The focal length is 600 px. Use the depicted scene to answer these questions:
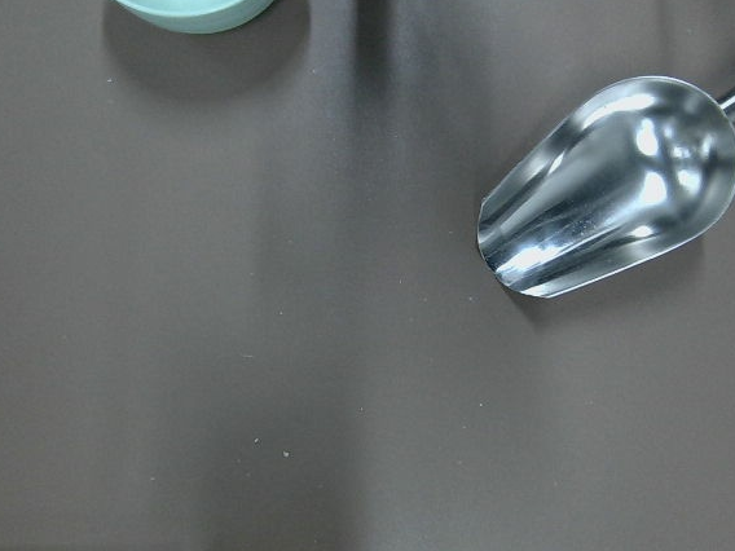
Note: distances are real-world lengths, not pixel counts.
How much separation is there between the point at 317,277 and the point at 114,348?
0.130 metres

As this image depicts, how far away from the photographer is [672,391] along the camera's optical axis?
1.137ft

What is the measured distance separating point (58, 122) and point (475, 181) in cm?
26.7

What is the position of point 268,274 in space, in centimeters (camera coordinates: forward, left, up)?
(36.6, 6.0, 0.0)

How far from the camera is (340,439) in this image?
0.350 metres

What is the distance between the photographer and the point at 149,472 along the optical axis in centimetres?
35.2

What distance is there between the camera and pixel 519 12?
38.5 centimetres

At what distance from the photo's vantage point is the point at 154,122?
383 mm

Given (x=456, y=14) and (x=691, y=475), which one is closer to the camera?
(x=691, y=475)

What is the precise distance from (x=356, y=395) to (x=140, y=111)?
0.225 m

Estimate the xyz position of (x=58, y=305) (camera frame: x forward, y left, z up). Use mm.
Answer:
(368, 188, -19)

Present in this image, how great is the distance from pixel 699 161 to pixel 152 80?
33.4 centimetres

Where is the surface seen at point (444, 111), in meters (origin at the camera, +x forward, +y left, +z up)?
(0.377, -0.048, 0.103)

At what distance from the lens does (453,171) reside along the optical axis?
14.61 inches

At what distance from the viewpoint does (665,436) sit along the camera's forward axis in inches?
13.50

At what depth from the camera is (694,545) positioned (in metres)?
0.334

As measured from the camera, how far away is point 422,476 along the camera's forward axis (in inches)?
13.59

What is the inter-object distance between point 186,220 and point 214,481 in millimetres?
158

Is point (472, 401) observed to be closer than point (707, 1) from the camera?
Yes
